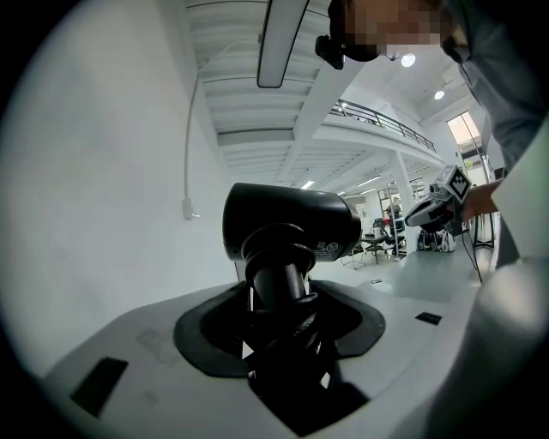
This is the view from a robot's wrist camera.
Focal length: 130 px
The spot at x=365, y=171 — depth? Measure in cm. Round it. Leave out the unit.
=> 394
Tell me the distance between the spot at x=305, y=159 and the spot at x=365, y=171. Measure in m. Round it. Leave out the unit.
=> 2.79
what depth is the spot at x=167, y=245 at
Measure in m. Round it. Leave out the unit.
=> 0.37
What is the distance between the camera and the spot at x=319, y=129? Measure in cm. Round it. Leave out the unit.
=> 172
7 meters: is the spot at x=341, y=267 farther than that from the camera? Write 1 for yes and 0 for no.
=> 0
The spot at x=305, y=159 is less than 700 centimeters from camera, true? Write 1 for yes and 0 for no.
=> 1
